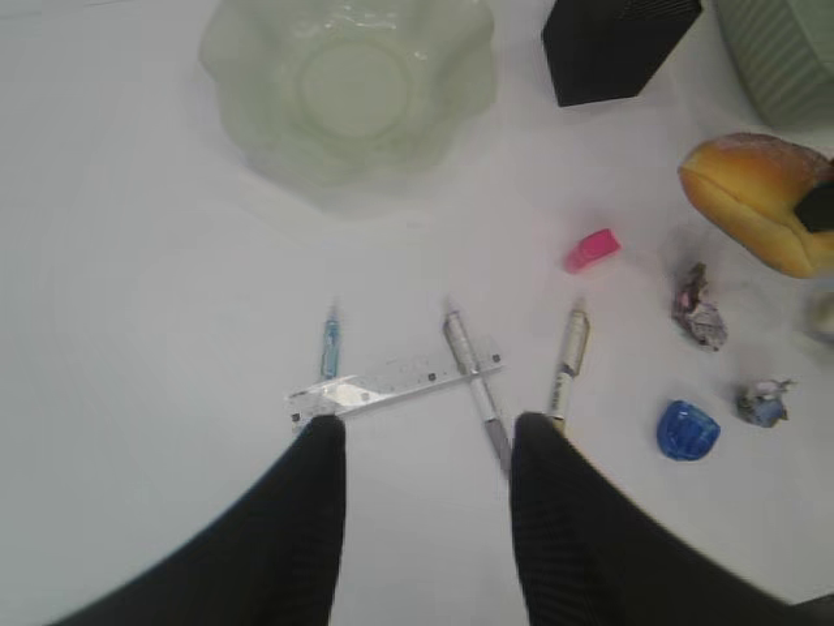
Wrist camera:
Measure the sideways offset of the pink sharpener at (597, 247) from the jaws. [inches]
right: 5 inches
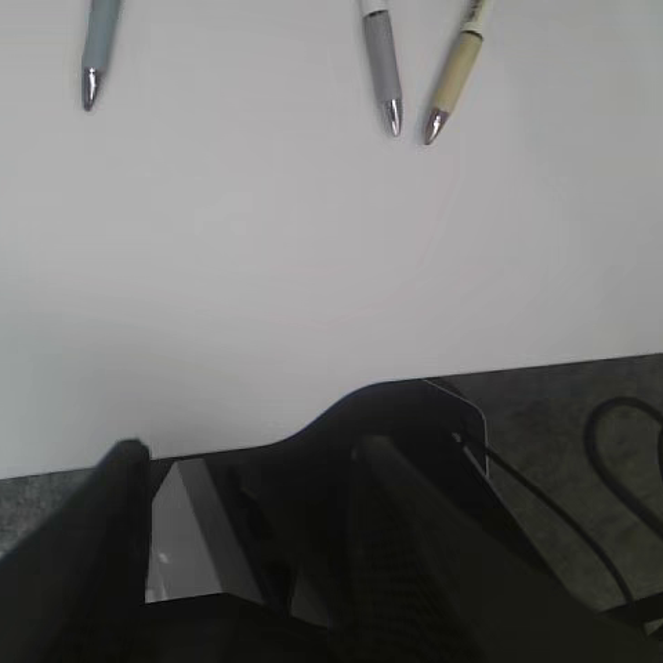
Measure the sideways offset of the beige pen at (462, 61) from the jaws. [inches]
right: 4 inches
